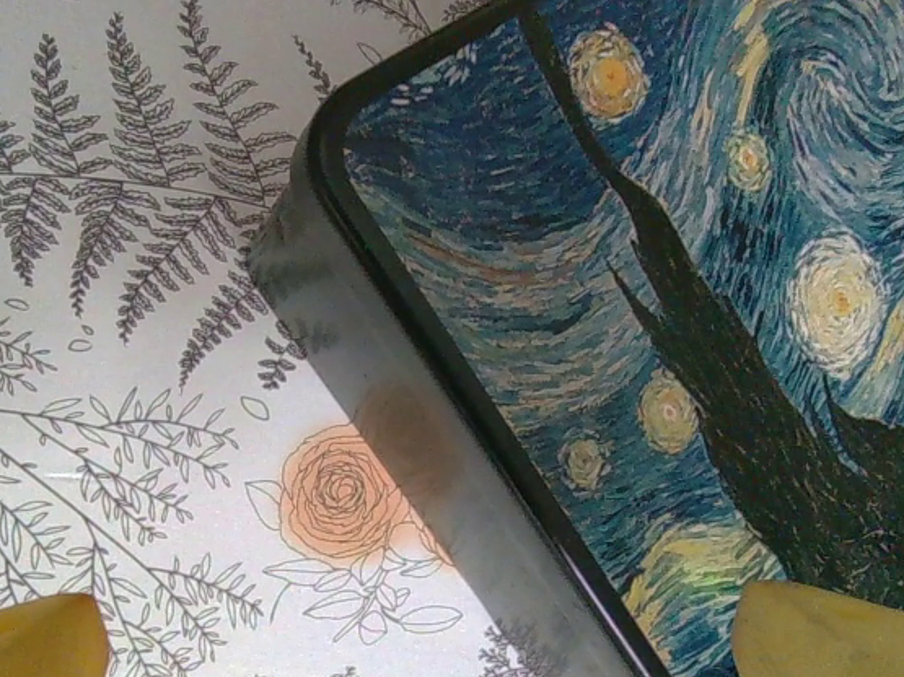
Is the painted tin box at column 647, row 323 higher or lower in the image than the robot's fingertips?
Higher
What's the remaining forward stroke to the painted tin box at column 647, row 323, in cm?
4.3 cm
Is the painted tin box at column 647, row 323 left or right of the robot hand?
Right
